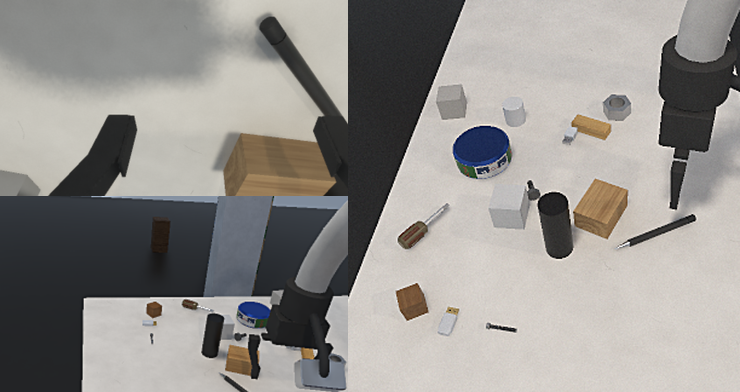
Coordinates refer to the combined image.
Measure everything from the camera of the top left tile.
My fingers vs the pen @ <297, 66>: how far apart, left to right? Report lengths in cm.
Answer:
right: 4.1
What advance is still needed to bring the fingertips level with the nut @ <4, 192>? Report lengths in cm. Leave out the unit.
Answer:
2.6
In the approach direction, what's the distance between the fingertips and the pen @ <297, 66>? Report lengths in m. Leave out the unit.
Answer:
0.039
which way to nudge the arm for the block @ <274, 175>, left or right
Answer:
right
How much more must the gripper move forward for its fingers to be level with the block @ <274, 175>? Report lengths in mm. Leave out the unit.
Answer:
16
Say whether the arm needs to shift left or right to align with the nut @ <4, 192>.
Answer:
left
